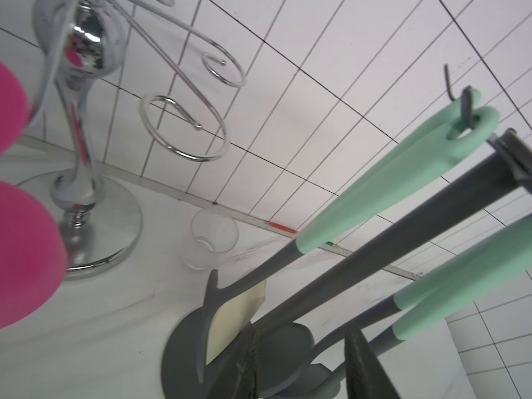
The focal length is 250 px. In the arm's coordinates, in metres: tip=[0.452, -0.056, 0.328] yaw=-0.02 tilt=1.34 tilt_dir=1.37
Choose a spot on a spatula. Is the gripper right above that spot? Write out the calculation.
Spatula: pixel (391, 173)
Going straight down, the gripper lands: below the image
Offset right in the image ≈ 0.020 m
Offset up in the image ≈ 0.059 m
Image right, in the arm's axes = (cos(yaw), sin(yaw)) = (cos(-0.02), sin(-0.02)) = (1.000, -0.020)
Image up, in the arm's axes = (-sin(yaw), cos(yaw)) = (0.020, 1.000)
Move = offset right * image right + offset up * image up = 0.020 * (1.000, -0.020) + 0.059 * (0.020, 1.000) = (0.021, 0.059) m
Goal = tip + move = (0.452, -0.056) + (0.021, 0.059) = (0.473, 0.003) m
Length of the move = sqrt(0.021^2 + 0.059^2) = 0.063 m
Lined up (within 0.02 m)? 0.063 >= 0.02, so no
